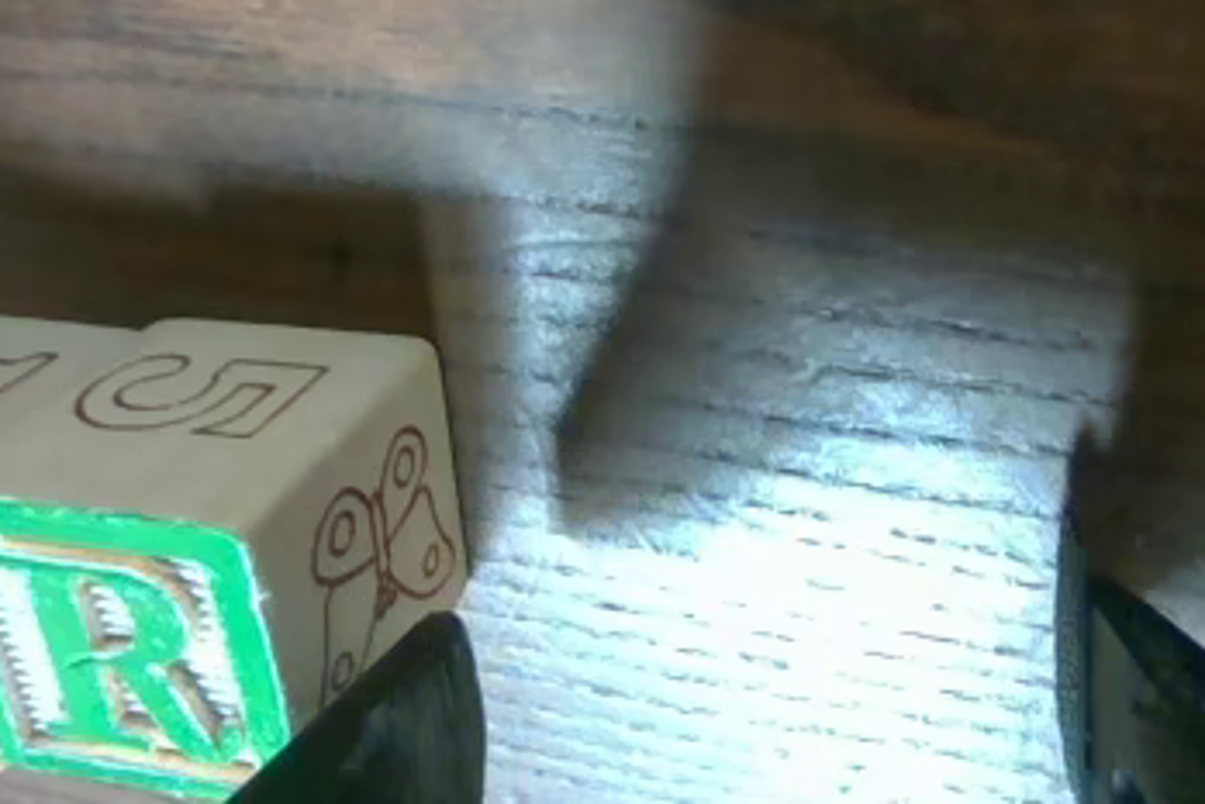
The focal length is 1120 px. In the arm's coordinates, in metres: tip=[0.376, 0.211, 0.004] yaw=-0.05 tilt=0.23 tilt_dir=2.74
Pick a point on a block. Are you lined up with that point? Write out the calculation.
Block: at (191, 543)
Going straight down, the gripper lands at: (766, 597)
Gap right in the image ~ -0.037 m
Gap up in the image ~ 0.019 m
Image right, in the arm's axes = (cos(yaw), sin(yaw)) = (cos(-0.05), sin(-0.05)) = (0.999, -0.050)
Image up, in the arm's axes = (-sin(yaw), cos(yaw)) = (0.050, 0.999)
Move = gap right * image right + gap up * image up = -0.037 * (0.999, -0.050) + 0.019 * (0.050, 0.999) = (-0.036, 0.021) m
Target = tip + move = (0.376, 0.211) + (-0.036, 0.021) = (0.340, 0.232) m
Distance to move = sqrt((-0.036)**2 + 0.021**2) = 0.042 m
Lined up (within 0.02 m)? 0.042 >= 0.02, so no
